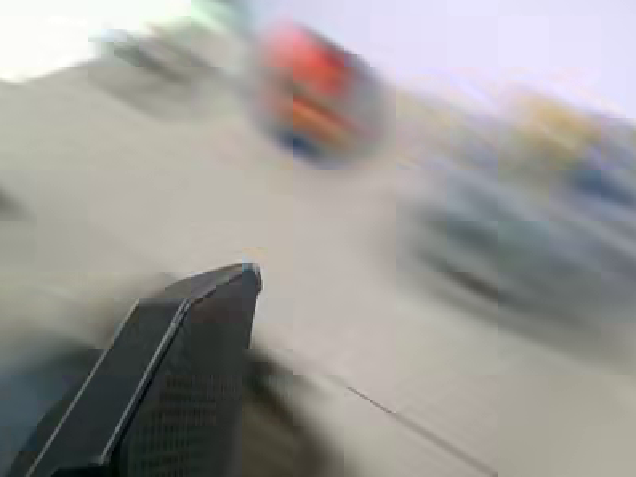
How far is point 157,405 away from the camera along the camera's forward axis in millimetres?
68

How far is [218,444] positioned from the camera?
0.082m

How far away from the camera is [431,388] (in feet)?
1.354

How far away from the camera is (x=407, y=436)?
1.260 ft

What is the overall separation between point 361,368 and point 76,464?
1.246 feet

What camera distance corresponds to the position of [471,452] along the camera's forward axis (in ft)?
1.220

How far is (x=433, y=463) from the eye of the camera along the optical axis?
367 mm

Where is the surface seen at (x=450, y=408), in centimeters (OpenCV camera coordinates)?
(8.5, 10.9, 39.8)

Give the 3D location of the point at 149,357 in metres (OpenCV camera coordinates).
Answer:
(-0.018, 0.013, 0.070)

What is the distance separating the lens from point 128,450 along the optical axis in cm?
6.2

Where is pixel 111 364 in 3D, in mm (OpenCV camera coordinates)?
(-22, 14, 71)

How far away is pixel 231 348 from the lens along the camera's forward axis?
9.1 cm

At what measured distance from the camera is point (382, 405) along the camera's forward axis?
15.89 inches
